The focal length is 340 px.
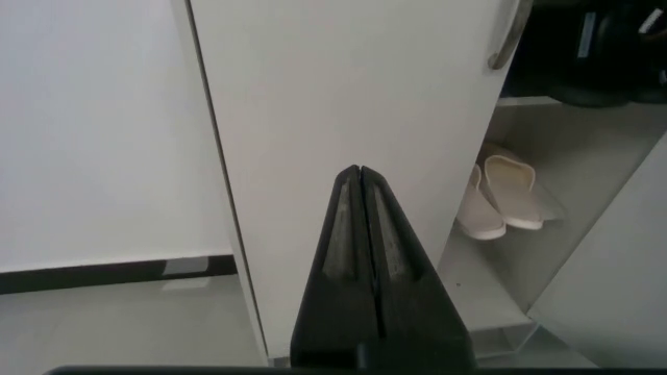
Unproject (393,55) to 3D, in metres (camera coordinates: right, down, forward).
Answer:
(0.052, -0.117, 0.295)

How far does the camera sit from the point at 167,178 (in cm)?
64.6

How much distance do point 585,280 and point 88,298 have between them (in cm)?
98.9

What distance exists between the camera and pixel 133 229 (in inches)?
28.03

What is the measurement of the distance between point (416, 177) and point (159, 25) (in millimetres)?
426

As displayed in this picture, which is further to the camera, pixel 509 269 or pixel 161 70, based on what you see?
pixel 509 269

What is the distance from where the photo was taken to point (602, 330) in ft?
1.717

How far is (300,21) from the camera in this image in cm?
26.8

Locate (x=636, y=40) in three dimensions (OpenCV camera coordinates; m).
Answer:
(0.297, -0.147, 0.330)

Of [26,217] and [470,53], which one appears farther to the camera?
[26,217]

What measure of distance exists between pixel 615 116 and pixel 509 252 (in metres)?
0.314

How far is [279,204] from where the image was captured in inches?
14.89

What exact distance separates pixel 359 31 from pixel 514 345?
0.677 meters

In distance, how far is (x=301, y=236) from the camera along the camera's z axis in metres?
0.415

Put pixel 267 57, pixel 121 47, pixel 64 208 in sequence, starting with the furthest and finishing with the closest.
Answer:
pixel 64 208
pixel 121 47
pixel 267 57

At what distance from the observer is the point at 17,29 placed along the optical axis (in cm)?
46.7

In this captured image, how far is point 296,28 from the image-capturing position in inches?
10.64

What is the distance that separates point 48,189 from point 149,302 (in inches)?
12.39

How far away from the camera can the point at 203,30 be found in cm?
26.1

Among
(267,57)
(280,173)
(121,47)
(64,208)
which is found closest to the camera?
(267,57)

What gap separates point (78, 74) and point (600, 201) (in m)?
0.789

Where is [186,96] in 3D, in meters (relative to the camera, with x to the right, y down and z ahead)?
(-0.243, -0.155, 0.555)

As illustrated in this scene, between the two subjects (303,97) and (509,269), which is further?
(509,269)
